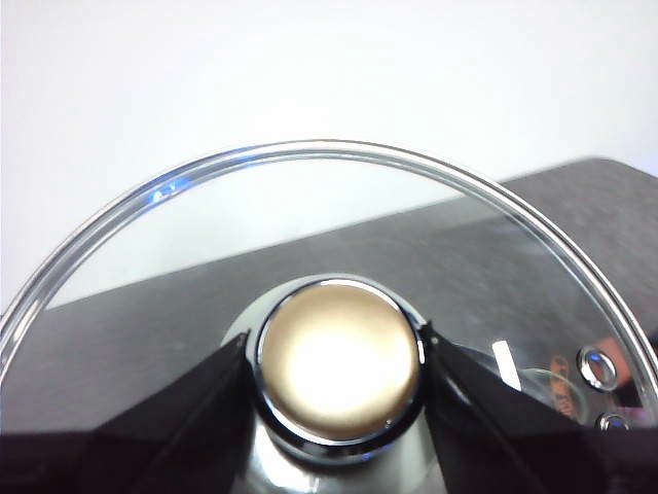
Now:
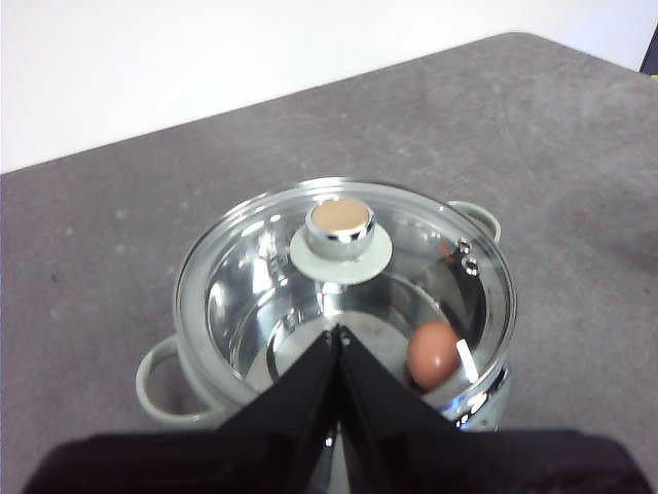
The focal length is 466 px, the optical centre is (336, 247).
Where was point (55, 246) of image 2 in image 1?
[163, 363]
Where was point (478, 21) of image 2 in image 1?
[558, 149]
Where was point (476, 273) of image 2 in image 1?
hidden
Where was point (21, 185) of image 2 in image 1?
[139, 299]
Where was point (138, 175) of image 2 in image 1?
[237, 295]
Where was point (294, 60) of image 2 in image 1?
[380, 189]
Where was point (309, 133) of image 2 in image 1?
[392, 260]
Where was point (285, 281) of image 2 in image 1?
hidden
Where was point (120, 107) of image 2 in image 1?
[228, 232]
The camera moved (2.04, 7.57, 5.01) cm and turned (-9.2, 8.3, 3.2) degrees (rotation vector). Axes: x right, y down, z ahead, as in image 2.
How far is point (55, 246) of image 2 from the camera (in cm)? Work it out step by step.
In image 1: (163, 363)
Lens distortion: small
Corrected for the turn = (163, 363) rotated by (9.2, -8.3, -3.2) degrees = (93, 302)
Disparity in y = 302 − 246 = 56 px
Pixels from centre = 302 − 247 = 55 px
Depth = (focal length × move down − pixels from centre × move ahead) ÷ disparity = (466 × 7.57 − 55 × 5.01) ÷ 56 = (3527.62 − 275.55) ÷ 56 = 3252.07 ÷ 56 = 58.1 cm
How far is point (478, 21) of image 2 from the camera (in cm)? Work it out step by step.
In image 1: (558, 149)
Lens distortion: small
Corrected for the turn = (558, 149) rotated by (9.2, -8.3, -3.2) degrees = (481, 65)
Disparity in y = 65 − 21 = 44 px
Pixels from centre = 65 − 247 = -182 px
Depth = (focal length × move down − pixels from centre × move ahead) ÷ disparity = (466 × 7.57 − (-182) × 5.01) ÷ 44 = (3527.62 − (-911.82)) ÷ 44 = 4439.44 ÷ 44 = 100.9 cm
